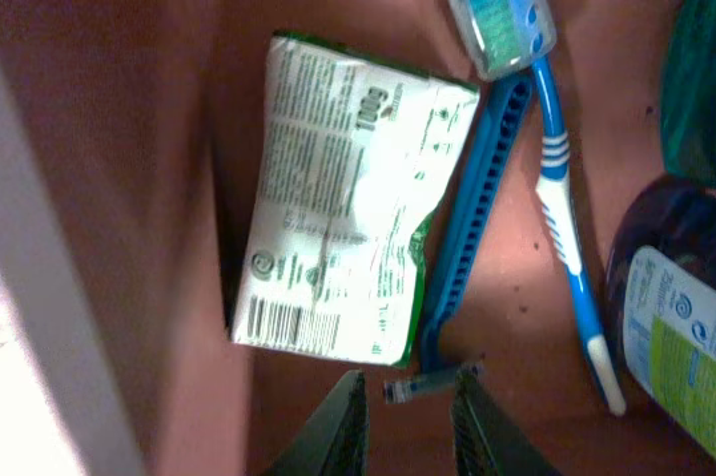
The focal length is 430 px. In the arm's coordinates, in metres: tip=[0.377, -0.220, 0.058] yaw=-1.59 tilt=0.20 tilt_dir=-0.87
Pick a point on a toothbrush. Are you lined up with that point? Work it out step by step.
Toothbrush: pixel (506, 27)
Where the gripper would land: (393, 319)
Offset right in the image: about 0.033 m
Offset up in the image: about 0.081 m
Image right, in the arm's axes = (cos(yaw), sin(yaw)) = (cos(-1.59), sin(-1.59)) = (-0.019, -1.000)
Image up, in the arm's axes = (-sin(yaw), cos(yaw)) = (1.000, -0.019)
Move = offset right * image right + offset up * image up = 0.033 * (-0.019, -1.000) + 0.081 * (1.000, -0.019) = (0.080, -0.035) m
Goal = tip + move = (0.377, -0.220) + (0.080, -0.035) = (0.457, -0.255) m
Length of the move = sqrt(0.080^2 + (-0.035)^2) = 0.087 m
Lined up (within 0.02 m)? 0.087 >= 0.02, so no
